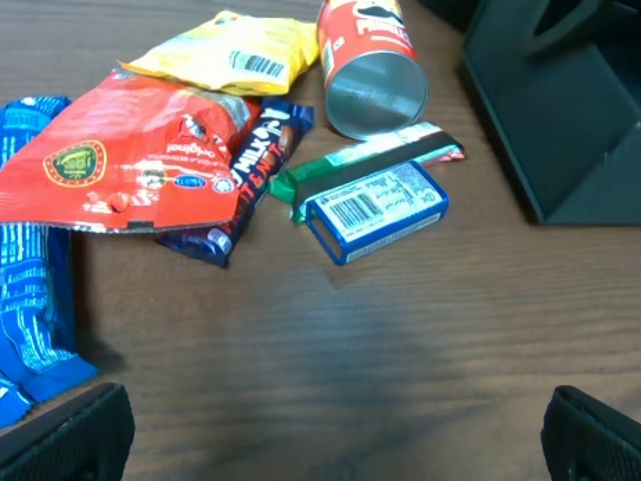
To slide the blue packet at pixel (18,365) to the nearest side edge of the photo, which way should it move, right or left?
Left
If the red snack bag at pixel (123,168) were slid sideways to the farther side edge of the photo, which edge would it reach, left or right?
Right
